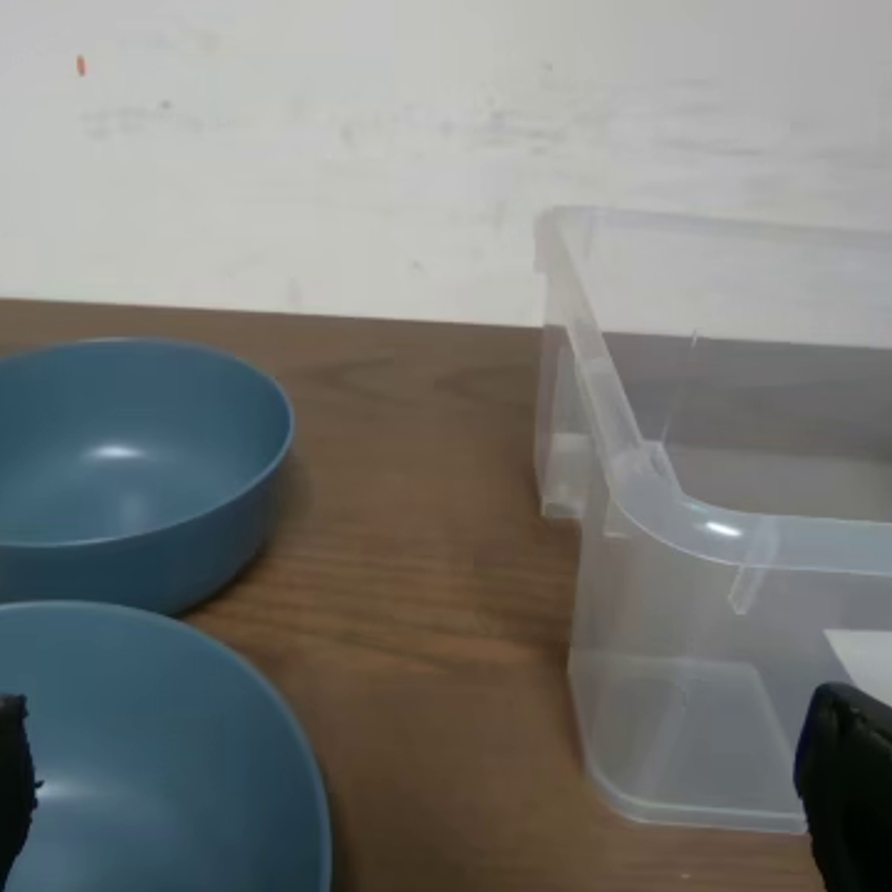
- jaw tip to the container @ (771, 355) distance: 411 mm.
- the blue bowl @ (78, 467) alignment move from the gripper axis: 161 mm left, then 113 mm down.
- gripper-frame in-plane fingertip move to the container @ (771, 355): 204 mm right, then 76 mm down.
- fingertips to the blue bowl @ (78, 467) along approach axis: 285 mm.
